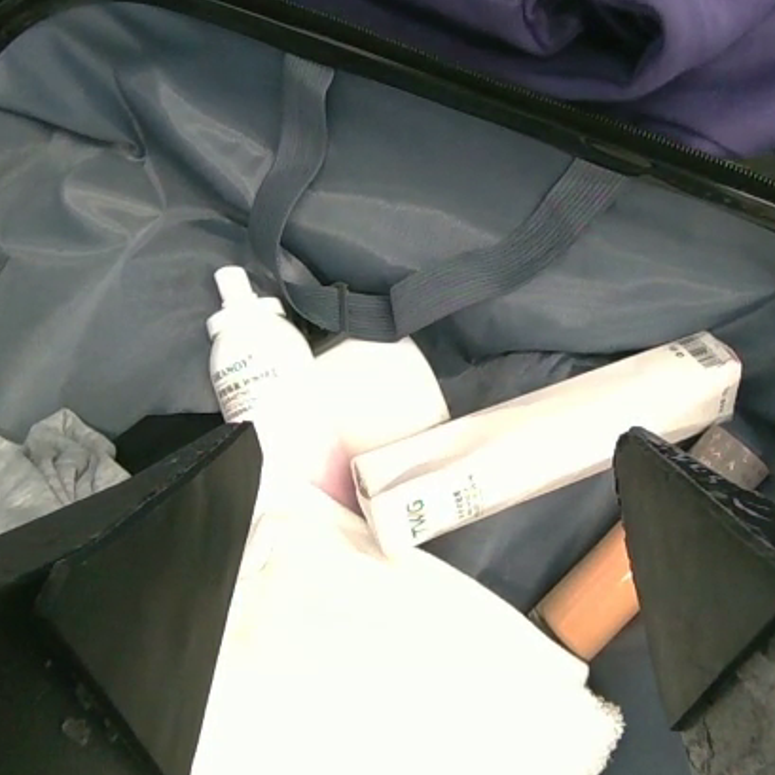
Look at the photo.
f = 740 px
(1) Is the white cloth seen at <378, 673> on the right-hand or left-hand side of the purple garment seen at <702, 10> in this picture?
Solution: Left.
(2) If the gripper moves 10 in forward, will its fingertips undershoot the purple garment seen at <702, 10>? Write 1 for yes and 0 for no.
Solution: 0
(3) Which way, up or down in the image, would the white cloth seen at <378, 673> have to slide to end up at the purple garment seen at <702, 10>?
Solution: Up.
